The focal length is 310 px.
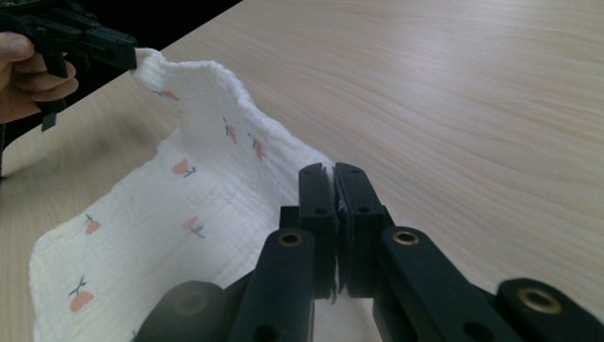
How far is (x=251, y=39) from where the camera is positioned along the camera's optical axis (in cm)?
45.4

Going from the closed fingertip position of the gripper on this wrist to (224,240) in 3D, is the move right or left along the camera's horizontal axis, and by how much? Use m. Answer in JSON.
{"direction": "left", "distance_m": 0.066}

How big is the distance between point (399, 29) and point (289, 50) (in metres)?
0.135

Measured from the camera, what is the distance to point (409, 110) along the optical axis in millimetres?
266

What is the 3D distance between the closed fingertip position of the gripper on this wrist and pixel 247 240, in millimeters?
129

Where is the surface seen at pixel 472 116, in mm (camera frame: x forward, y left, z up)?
(242, -134, 43)

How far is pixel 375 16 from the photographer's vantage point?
390 millimetres

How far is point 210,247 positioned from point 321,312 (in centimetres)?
9.8

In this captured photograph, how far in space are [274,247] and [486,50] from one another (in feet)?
1.024

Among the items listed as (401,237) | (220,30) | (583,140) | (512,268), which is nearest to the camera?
(401,237)

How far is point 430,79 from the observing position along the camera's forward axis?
284mm

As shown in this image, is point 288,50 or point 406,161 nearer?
point 406,161

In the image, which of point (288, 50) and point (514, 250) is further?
point (288, 50)

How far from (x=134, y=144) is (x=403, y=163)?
300mm

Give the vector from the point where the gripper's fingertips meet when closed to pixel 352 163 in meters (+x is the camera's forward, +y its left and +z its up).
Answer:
(0.133, -0.032, 0.012)

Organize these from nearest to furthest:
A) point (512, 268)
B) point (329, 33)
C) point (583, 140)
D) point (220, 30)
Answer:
point (512, 268)
point (583, 140)
point (329, 33)
point (220, 30)

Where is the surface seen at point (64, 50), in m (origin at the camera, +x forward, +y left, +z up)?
(0.260, 0.201, 0.102)

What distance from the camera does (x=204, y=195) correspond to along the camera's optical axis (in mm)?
266

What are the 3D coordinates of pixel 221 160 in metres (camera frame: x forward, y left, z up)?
(0.274, 0.071, 0.009)

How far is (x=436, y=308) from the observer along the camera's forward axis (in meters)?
0.049

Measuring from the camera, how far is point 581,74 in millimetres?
237

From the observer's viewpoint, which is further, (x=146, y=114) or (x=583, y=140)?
(x=146, y=114)

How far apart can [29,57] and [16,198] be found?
0.594ft

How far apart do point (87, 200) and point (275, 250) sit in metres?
0.330

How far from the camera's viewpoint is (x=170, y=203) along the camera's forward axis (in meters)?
0.273

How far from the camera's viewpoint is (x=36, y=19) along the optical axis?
0.255m

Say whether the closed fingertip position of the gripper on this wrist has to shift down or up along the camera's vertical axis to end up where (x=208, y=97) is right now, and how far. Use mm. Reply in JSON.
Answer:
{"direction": "up", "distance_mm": 63}
